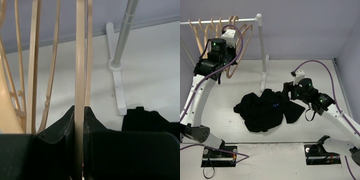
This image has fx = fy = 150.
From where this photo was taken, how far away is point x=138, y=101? 530 millimeters
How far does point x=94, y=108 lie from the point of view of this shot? 525 millimeters
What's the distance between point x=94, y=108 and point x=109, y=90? 87 millimeters
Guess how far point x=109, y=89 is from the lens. 544 millimeters
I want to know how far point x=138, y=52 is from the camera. 586 millimeters
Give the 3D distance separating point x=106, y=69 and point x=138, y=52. 148 millimeters
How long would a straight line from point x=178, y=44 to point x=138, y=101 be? 292 millimeters
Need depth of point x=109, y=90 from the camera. 543 millimeters
